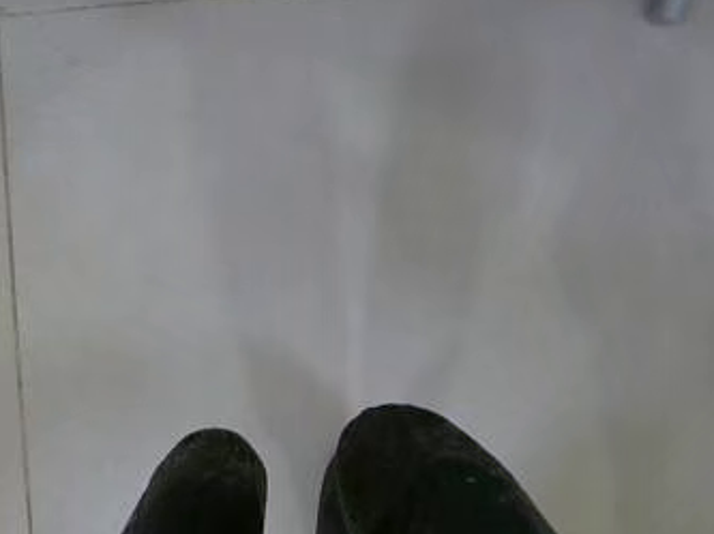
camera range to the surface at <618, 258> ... 27.7 inches
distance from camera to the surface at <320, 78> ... 27.3 inches
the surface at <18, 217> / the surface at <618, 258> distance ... 18.3 inches
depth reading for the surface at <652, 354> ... 27.5 inches
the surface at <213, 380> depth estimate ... 26.0 inches
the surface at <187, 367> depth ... 26.0 inches
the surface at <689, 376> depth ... 27.5 inches
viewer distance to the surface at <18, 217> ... 26.1 inches
